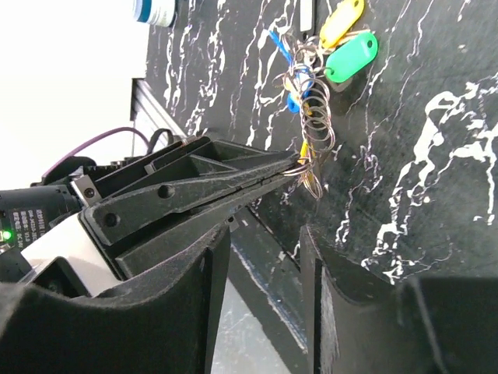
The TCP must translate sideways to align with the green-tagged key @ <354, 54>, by 3 inches to the right.
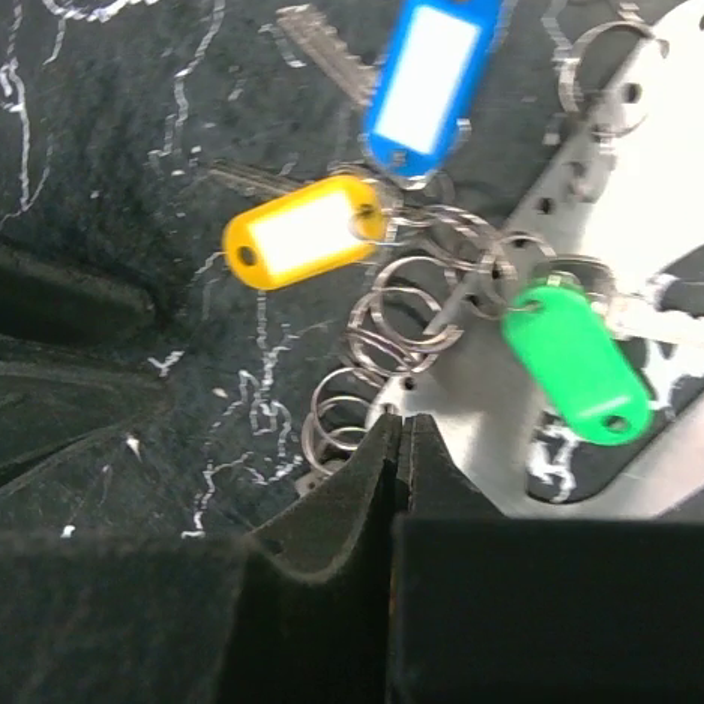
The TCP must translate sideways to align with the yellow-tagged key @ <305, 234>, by 1 inch to the left.
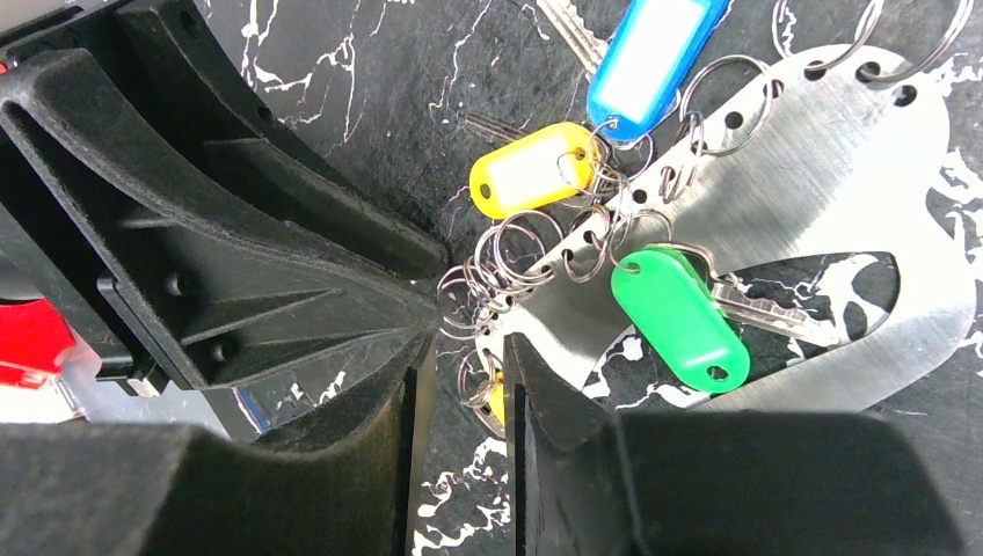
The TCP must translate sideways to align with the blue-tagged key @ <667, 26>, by 2 inches to the right.
